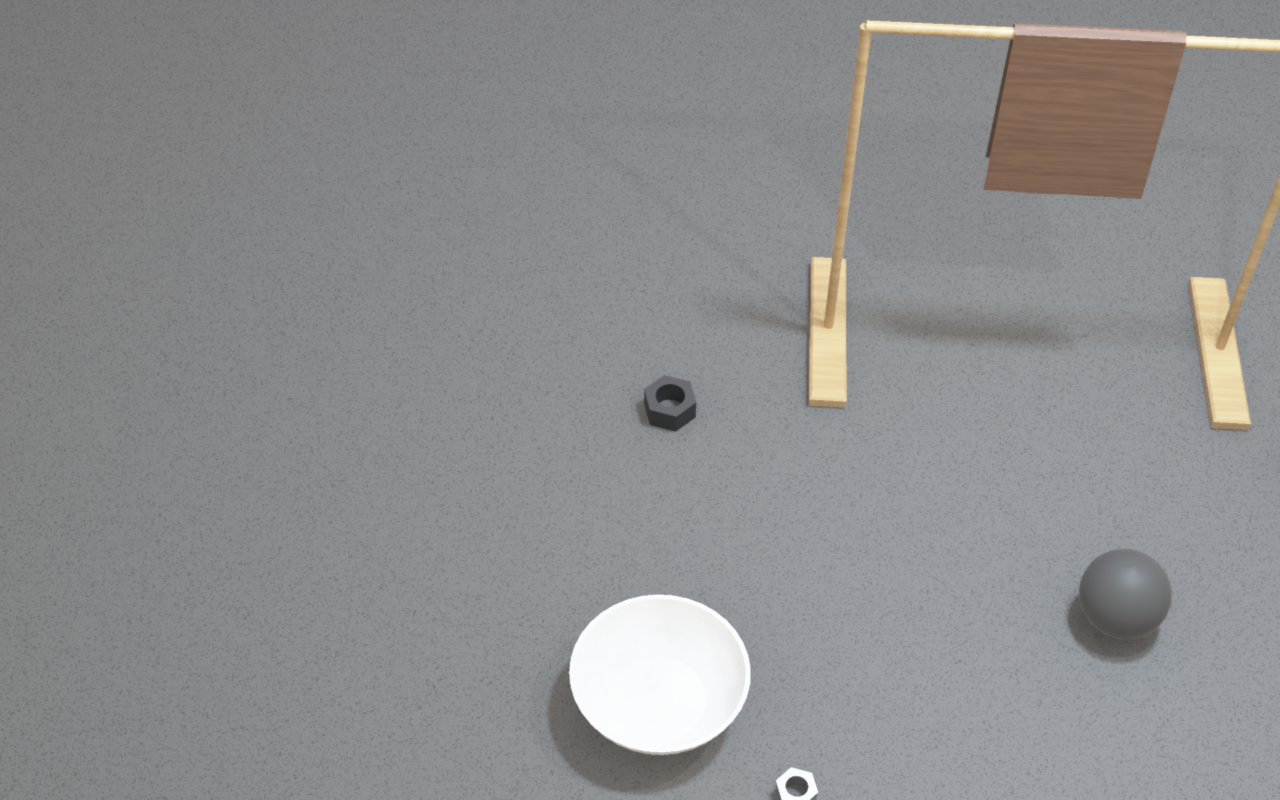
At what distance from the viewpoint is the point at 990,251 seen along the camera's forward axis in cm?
163.9

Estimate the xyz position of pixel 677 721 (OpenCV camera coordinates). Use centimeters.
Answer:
(2.7, 23.1, 133.9)

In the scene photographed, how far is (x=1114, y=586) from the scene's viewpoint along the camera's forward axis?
1.346 m

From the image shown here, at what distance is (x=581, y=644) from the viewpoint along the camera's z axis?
133.6 cm

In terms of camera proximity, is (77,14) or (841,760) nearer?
(841,760)

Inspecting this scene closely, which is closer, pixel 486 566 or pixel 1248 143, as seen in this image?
pixel 486 566

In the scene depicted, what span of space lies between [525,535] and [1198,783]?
0.528 m

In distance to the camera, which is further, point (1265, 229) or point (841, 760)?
point (1265, 229)

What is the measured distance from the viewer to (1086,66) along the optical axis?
1.325 metres

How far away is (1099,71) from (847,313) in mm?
345

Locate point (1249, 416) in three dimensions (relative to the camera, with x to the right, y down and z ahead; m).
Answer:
(0.495, 0.013, 1.511)

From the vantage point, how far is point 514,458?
4.898ft

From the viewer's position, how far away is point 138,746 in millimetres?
1329

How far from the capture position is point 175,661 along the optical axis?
1373mm

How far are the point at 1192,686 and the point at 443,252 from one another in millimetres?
723

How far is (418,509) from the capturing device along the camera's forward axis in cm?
146.1

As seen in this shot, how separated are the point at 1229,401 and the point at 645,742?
1.869 ft
